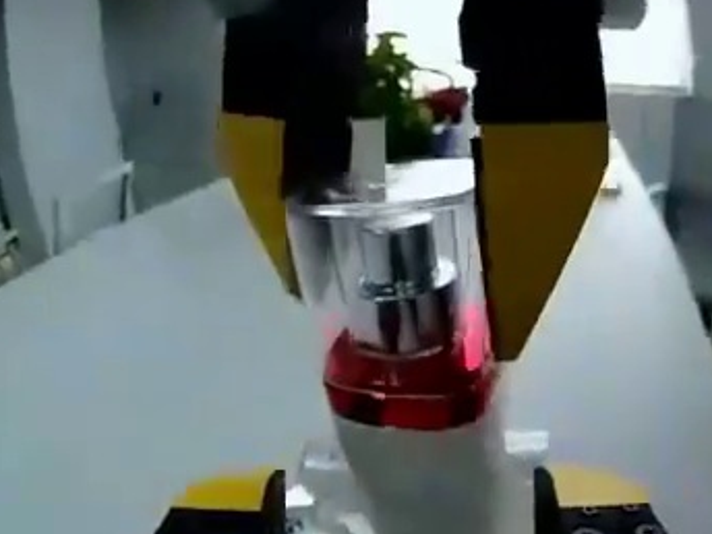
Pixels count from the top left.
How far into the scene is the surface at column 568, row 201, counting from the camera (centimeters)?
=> approximately 6.0 centimeters
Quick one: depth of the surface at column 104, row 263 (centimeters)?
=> approximately 71.3 centimeters
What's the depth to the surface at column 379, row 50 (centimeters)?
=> approximately 88.3 centimeters
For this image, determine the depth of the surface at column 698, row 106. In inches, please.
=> approximately 39.5 inches
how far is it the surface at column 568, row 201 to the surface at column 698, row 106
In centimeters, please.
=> approximately 149.0 centimeters
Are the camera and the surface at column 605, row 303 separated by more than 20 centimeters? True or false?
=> true
